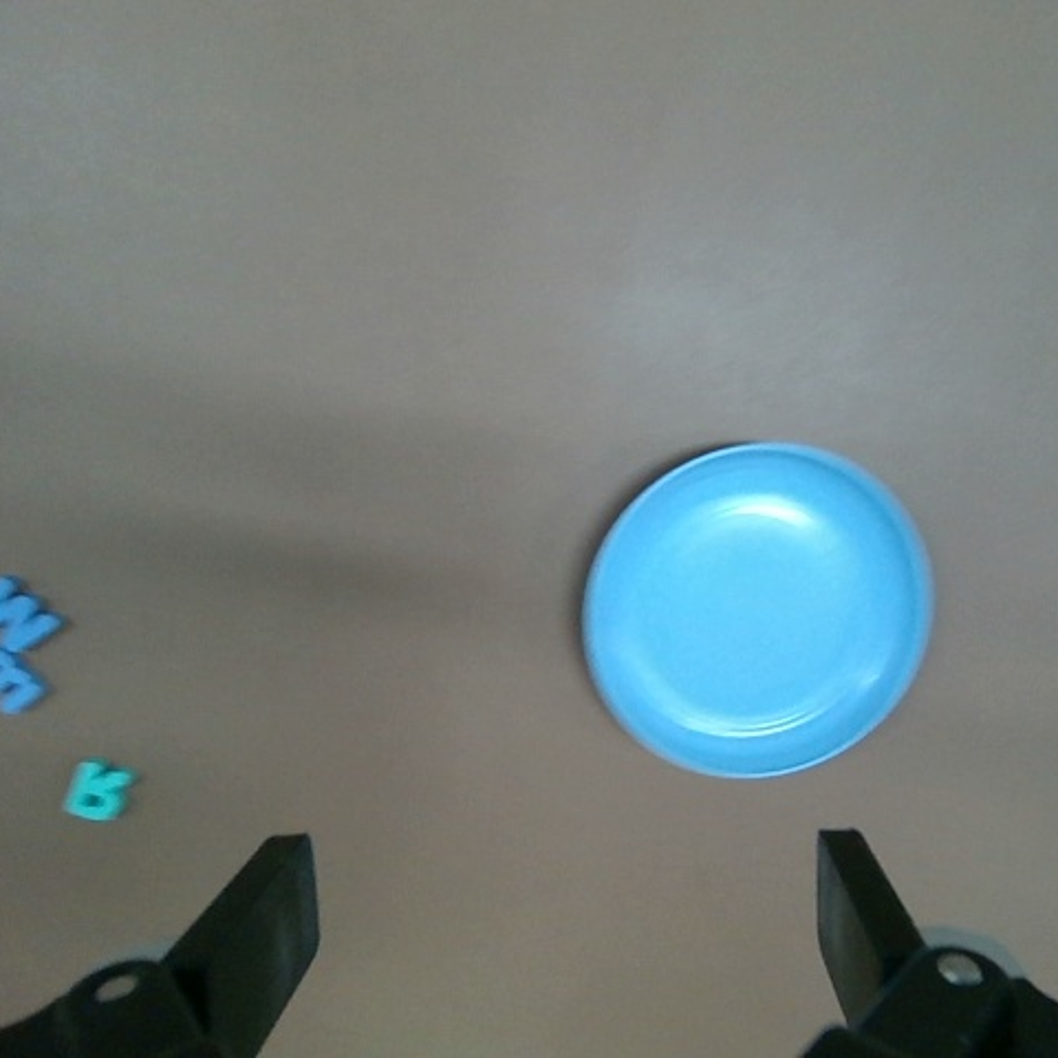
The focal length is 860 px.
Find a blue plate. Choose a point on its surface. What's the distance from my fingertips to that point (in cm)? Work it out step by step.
Where the fingertips would meet: at (567, 843), depth ≈ 16.4 cm
Blue plate: at (759, 594), depth ≈ 50.1 cm
Forward = object depth − fingertip depth = 50.1 − 16.4 = 33.7 cm
Right of the fingertips ≈ 9.0 cm
Down from the fingertips ≈ -2.4 cm
Distance = √(forward² + right² + down²) = √(33.7² + 9.0² + (-2.4)²) = 35.0 cm
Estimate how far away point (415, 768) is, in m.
0.510
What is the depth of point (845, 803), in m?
0.539
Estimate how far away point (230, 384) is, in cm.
46.0
